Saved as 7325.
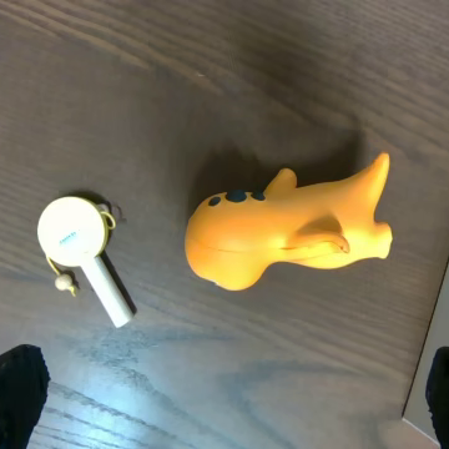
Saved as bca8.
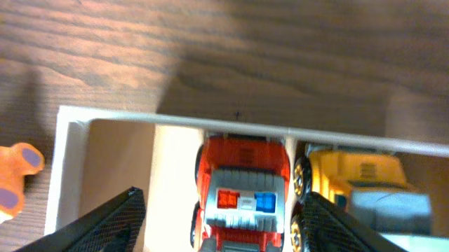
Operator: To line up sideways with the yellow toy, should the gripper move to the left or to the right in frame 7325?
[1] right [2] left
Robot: [1]
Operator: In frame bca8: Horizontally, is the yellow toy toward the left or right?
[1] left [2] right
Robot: [1]
